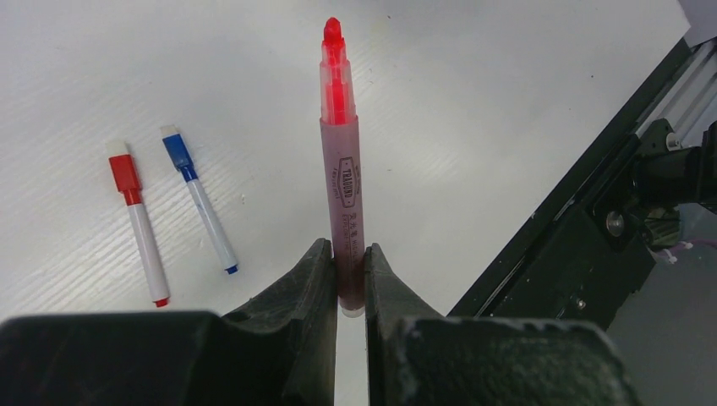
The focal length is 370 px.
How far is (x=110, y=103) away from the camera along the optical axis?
249 millimetres

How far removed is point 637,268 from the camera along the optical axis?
0.438 meters

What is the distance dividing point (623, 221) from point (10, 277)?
0.563 metres

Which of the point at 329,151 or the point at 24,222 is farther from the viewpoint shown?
the point at 24,222

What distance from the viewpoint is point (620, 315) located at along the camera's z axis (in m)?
0.421

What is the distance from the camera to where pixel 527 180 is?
388 millimetres

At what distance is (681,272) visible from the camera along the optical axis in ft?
1.540

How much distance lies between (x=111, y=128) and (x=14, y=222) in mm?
80

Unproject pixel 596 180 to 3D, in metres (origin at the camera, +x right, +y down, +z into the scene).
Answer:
(0.272, -0.031, 0.425)

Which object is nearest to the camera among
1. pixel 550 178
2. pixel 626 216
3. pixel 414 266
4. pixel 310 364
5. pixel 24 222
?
pixel 310 364

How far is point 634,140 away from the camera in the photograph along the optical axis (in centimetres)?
45.5

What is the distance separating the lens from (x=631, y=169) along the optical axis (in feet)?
1.445

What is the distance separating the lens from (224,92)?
0.278 meters

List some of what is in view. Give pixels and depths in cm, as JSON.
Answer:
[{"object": "red-tipped pen", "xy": [139, 228], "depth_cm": 24.6}, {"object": "white table", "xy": [473, 101], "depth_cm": 36.8}, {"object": "blue-tipped pen", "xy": [203, 216], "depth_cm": 26.3}, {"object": "pinkish-red pen", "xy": [342, 169], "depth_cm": 10.7}]

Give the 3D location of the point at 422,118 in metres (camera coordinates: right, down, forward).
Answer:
(0.055, -0.083, 0.343)

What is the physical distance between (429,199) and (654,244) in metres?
0.327

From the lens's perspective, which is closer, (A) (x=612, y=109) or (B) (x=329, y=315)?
(B) (x=329, y=315)

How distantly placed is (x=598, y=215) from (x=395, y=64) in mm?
288
